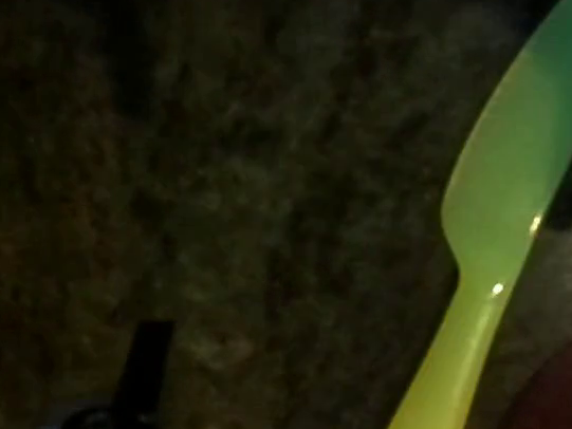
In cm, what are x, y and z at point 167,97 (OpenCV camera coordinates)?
(-2.9, -2.8, 18.7)

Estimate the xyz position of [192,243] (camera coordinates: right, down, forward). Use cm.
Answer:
(-2.5, 0.8, 20.8)

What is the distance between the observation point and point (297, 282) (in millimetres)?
208

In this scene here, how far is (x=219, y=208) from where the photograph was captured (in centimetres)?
20.1

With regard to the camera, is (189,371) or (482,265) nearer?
(482,265)

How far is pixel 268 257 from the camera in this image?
8.10 inches

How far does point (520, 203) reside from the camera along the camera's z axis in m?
0.181

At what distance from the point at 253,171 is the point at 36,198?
64 mm

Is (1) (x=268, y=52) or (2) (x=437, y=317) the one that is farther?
(2) (x=437, y=317)

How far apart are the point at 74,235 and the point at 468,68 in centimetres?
11.4

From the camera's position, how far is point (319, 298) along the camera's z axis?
209 millimetres

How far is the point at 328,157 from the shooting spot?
18.7 cm

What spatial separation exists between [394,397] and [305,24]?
0.360ft

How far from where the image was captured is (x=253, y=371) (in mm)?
229

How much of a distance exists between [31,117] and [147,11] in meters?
0.045

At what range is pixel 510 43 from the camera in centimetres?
16.5

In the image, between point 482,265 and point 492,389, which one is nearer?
point 482,265

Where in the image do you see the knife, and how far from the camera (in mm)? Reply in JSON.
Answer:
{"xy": [502, 202], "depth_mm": 182}
